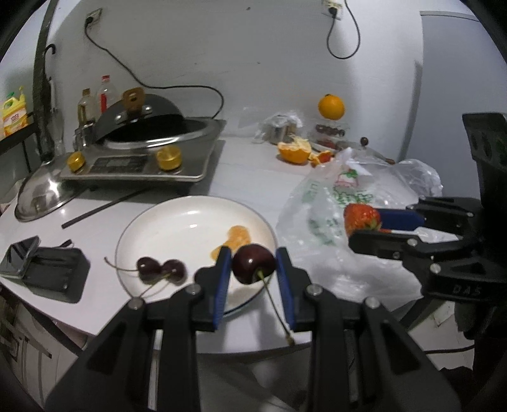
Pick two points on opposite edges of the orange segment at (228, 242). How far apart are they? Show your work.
Actual size ≈ 5.2 cm
Edge pixels: (211, 253), (248, 230)
Size in the image = √((248 - 211)² + (253 - 230)²) = 44 px
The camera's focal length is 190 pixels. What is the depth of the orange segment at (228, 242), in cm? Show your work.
Depth = focal length × actual size / size in the image = 190 × 5.2 / 44 = 22.5 cm
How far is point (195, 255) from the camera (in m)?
0.219
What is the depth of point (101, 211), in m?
0.271
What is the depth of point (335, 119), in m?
0.578
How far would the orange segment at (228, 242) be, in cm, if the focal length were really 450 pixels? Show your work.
Depth = focal length × actual size / size in the image = 450 × 5.2 / 44 = 53.2 cm
